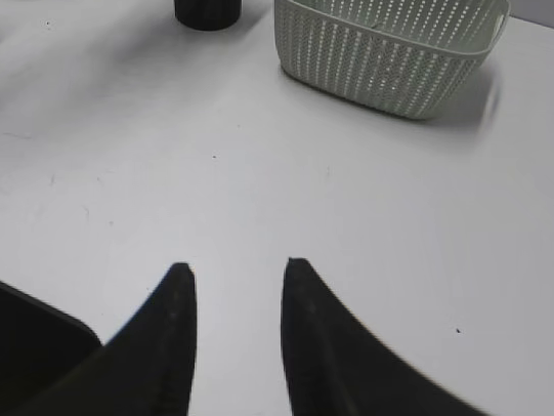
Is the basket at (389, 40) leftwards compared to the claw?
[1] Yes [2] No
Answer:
2
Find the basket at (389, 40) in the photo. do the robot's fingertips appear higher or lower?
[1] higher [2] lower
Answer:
2
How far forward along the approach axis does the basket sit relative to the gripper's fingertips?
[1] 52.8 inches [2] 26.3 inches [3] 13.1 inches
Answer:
3
